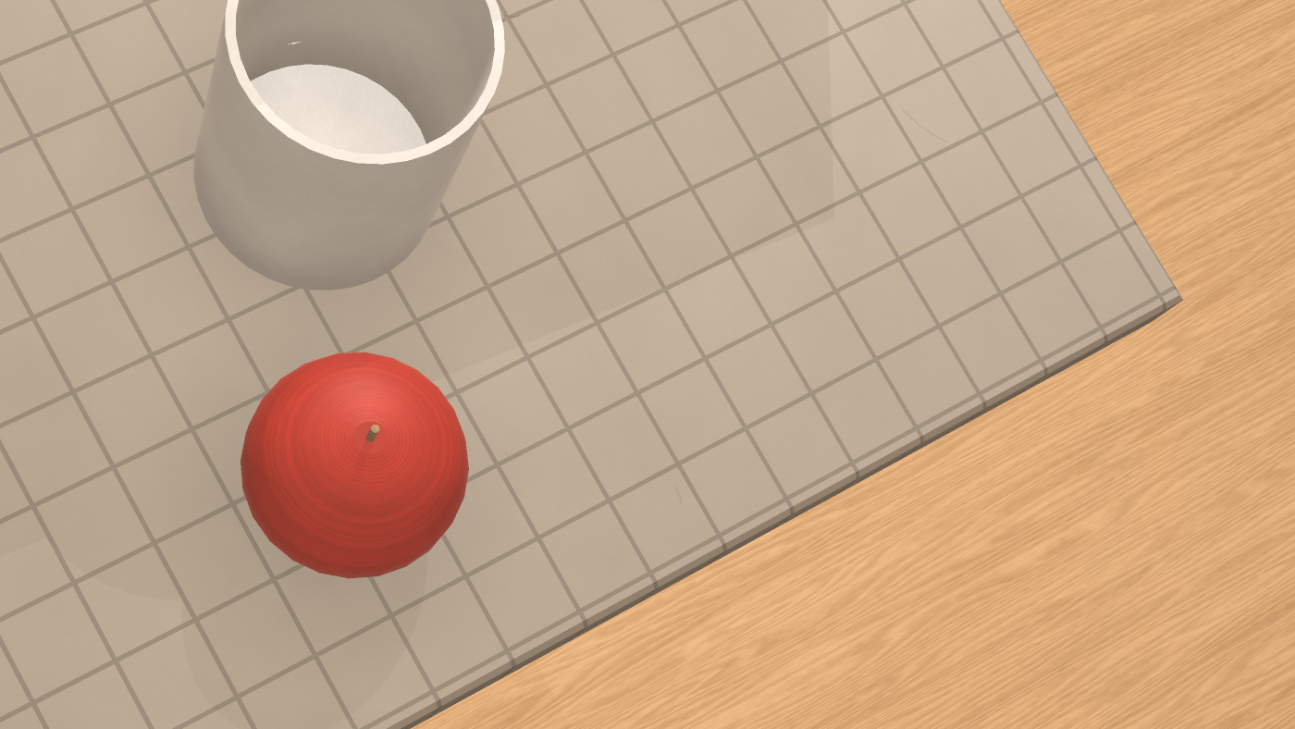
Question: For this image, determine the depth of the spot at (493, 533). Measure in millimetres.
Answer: 797 millimeters from the camera.

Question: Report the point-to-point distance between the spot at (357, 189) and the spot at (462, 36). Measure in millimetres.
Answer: That's roughly 66 millimeters.

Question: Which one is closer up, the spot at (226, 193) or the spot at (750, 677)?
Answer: That's the spot at (226, 193).

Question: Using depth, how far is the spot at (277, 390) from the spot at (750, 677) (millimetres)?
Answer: ~765 millimeters

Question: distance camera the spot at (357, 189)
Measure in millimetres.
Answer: 720 millimeters or so.

